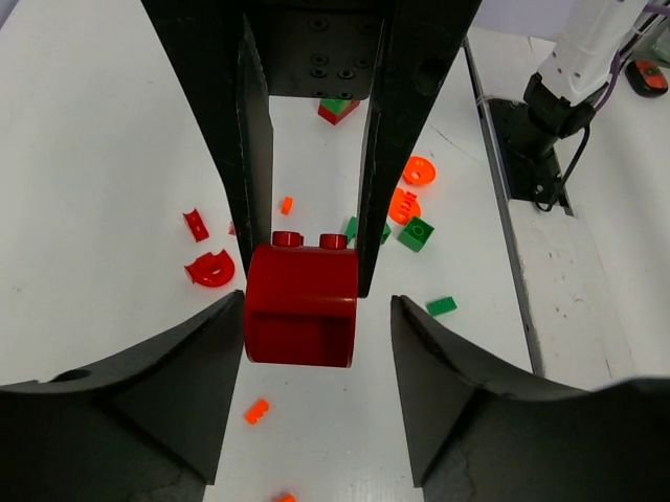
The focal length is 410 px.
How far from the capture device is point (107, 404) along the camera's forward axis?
0.198 feet

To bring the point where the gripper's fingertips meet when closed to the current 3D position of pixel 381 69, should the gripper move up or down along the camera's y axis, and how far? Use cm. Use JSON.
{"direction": "up", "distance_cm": 6.5}

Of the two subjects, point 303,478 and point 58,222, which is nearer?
point 303,478

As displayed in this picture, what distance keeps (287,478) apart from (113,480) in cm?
34.6

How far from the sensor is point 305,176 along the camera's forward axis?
0.531m

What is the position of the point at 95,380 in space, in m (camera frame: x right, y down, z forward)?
(-0.042, 0.022, 0.071)

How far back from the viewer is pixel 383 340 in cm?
44.9

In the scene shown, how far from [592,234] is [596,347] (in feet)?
0.598

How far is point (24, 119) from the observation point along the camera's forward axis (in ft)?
1.604

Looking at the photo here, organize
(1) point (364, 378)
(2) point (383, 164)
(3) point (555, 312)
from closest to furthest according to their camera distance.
(2) point (383, 164) → (1) point (364, 378) → (3) point (555, 312)

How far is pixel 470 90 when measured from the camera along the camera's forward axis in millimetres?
683

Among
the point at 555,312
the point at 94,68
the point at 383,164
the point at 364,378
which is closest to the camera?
the point at 383,164

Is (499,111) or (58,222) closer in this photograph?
(58,222)

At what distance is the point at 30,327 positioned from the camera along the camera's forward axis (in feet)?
1.264

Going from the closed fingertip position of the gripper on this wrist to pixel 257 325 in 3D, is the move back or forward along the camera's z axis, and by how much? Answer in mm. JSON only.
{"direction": "back", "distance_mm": 29}

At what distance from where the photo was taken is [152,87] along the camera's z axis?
0.551 meters

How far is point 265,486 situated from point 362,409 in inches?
4.51

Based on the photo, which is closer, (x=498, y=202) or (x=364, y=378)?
(x=364, y=378)

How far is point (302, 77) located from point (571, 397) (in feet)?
0.454

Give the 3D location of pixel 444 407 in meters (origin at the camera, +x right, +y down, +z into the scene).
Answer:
(0.021, 0.030, 0.079)

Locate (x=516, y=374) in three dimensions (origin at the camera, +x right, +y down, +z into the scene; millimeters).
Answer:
(36, 24, 79)

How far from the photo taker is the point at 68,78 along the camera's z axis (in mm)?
530

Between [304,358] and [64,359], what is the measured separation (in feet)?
1.161

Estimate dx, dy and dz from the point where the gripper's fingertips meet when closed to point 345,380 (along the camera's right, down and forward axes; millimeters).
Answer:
(19, 113, 272)

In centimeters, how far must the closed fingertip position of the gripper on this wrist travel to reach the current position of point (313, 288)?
3.3

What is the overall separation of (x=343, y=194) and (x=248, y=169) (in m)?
0.416

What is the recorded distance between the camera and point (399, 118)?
109 millimetres
